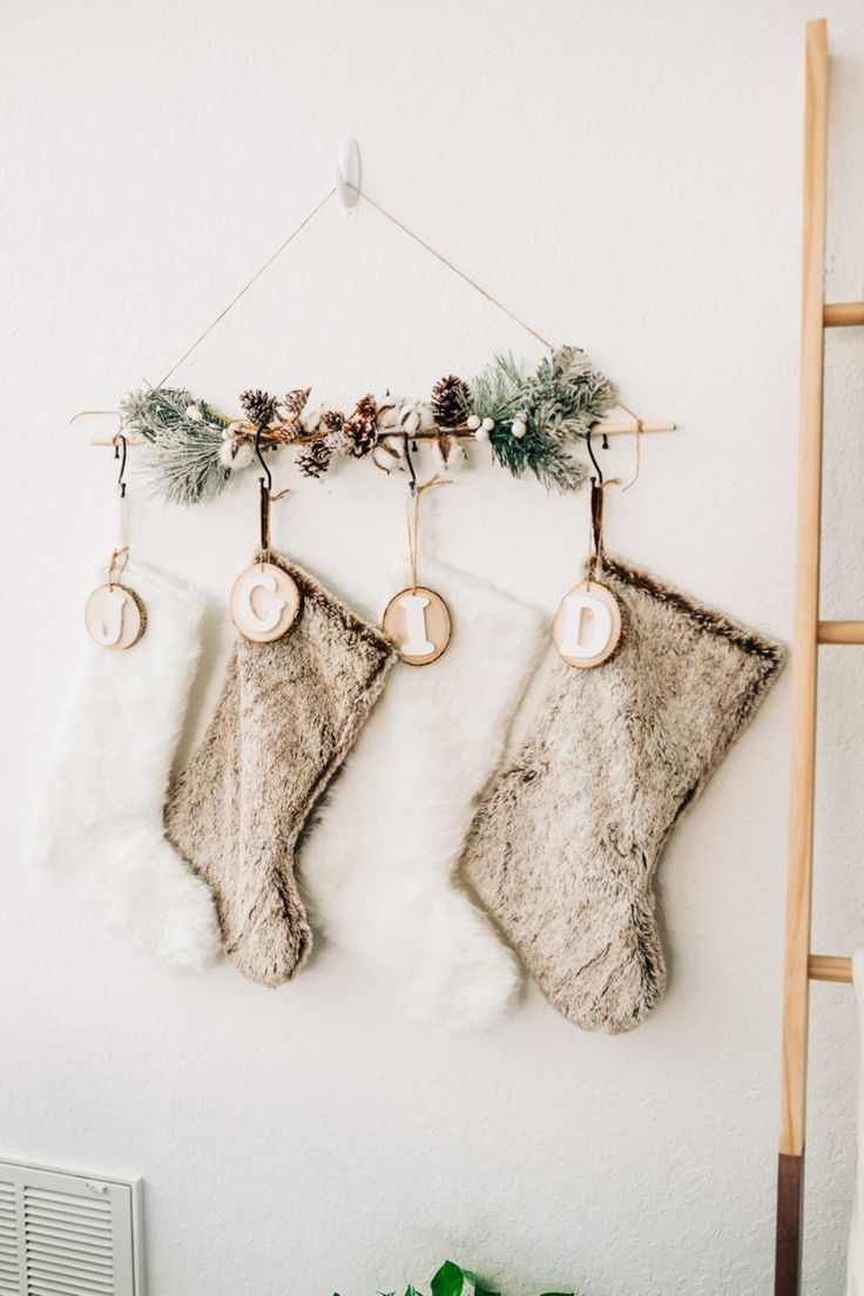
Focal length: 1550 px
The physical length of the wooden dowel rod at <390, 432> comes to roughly 0.7 meters.
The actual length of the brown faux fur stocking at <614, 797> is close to 0.5 meters.
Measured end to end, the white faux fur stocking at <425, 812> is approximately 0.5 meters.
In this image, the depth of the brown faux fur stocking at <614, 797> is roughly 1.8 meters.
